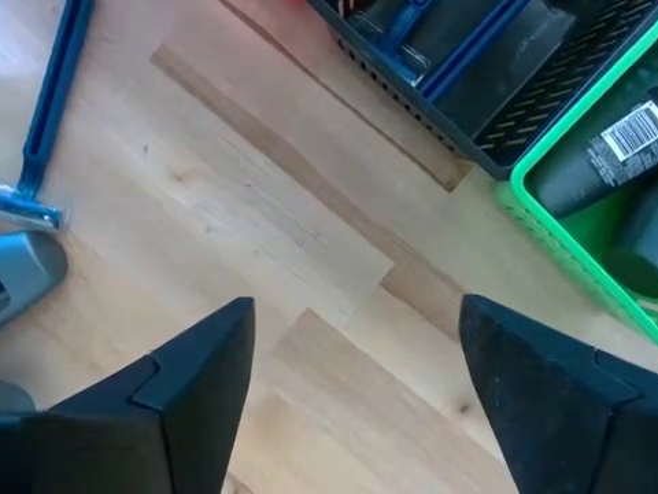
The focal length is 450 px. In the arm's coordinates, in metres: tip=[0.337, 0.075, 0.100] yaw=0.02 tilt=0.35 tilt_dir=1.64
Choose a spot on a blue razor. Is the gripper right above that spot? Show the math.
Blue razor: at (40, 124)
Going straight down, the gripper lands at: (351, 279)
Gap right in the image ≈ -0.146 m
Gap up in the image ≈ 0.073 m
Image right, in the arm's axes = (cos(yaw), sin(yaw)) = (cos(0.02), sin(0.02)) = (1.000, 0.020)
Image up, in the arm's axes = (-sin(yaw), cos(yaw)) = (-0.020, 1.000)
Move = gap right · image right + gap up · image up = -0.146 · (1.000, 0.020) + 0.073 · (-0.020, 1.000) = (-0.147, 0.070) m
Goal = tip + move = (0.337, 0.075) + (-0.147, 0.070) = (0.190, 0.145) m
Distance to move = √((-0.147)² + 0.070²) = 0.163 m
Lined up (within 0.02 m)? 0.163 ≥ 0.02, so no
